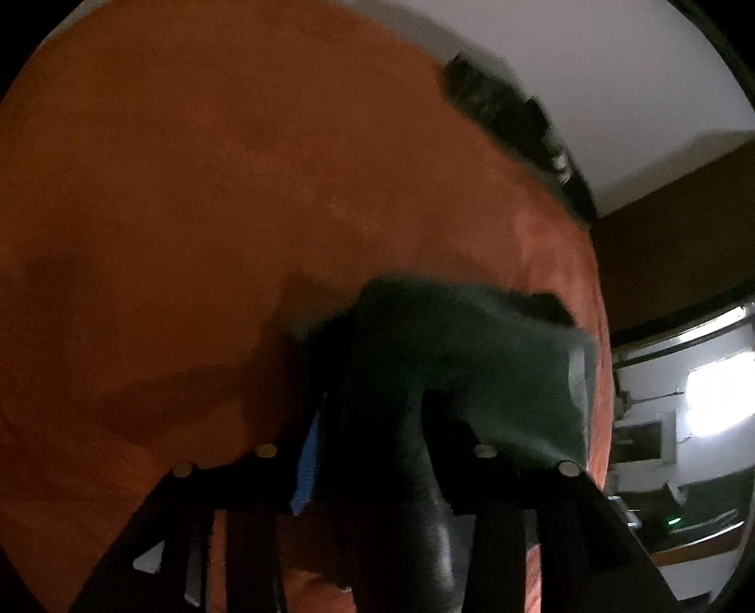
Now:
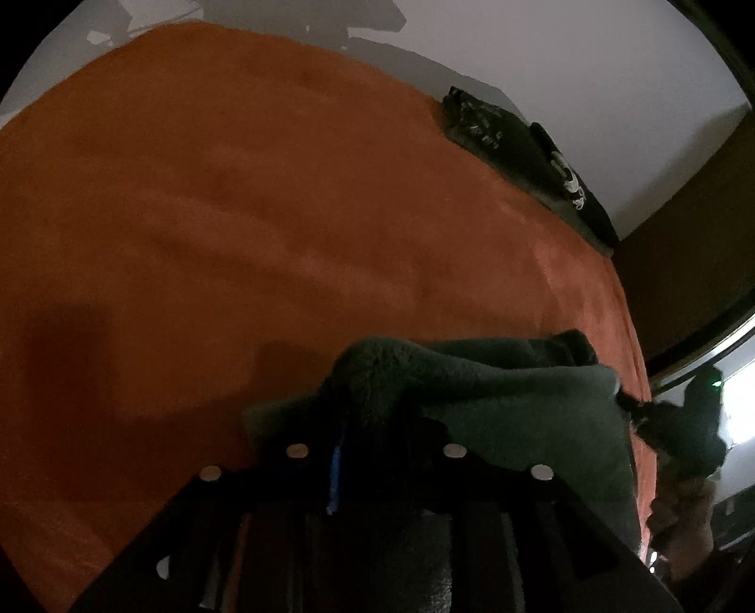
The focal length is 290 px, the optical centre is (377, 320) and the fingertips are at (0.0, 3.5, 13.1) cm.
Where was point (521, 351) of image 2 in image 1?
[502, 296]
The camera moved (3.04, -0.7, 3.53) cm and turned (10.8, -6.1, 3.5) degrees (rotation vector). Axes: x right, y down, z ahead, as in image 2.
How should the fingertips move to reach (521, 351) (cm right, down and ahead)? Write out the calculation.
Match in image 1: (502, 296)
Lens distortion: too large to triangulate
Depth by eye ≈ 20.9 cm
Right of the camera ≈ 11.4 cm
Down from the camera ≈ 2.4 cm
From the fingertips = (right, down, depth) − fingertips = (11.4, 2.4, 20.9) − (0.0, 3.5, 13.1) = (11.4, -1.1, 7.8) cm
Is that point where the fingertips would close? no
